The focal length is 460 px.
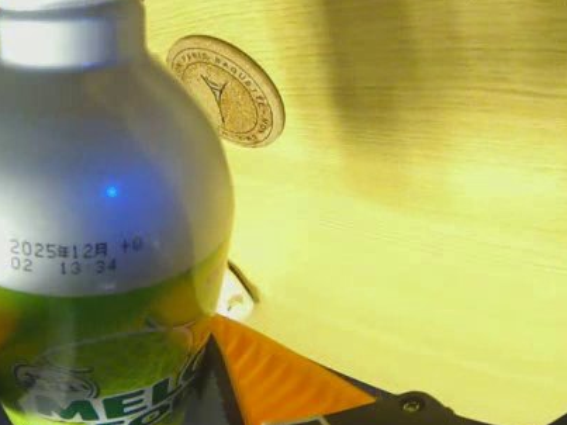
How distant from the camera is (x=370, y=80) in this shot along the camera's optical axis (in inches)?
10.05

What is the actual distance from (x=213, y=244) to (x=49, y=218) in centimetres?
3.4

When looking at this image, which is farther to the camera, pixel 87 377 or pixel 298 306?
pixel 298 306

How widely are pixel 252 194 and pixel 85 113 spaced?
369mm

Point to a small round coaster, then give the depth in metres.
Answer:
(227,92), 0.323 metres

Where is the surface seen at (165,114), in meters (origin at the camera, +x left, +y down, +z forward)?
(0.021, -0.020, 0.080)

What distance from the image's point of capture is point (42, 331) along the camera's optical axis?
3.15 inches

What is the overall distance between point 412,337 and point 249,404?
39.5 centimetres

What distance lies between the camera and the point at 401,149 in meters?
0.286

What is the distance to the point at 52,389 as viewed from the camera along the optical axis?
0.095m

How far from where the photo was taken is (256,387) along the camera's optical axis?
0.366ft

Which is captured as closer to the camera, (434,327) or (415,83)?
(415,83)

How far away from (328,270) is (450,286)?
0.143 m

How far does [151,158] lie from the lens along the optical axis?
76 millimetres

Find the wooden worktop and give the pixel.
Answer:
[519, 147]

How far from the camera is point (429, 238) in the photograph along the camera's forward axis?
1.106 feet

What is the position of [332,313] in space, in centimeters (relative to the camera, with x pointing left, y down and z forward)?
(-6.5, 13.4, 53.5)

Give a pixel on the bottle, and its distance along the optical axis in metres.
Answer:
(85,201), 0.070 metres

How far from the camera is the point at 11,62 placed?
0.222 feet

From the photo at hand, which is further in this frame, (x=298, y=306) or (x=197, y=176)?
(x=298, y=306)
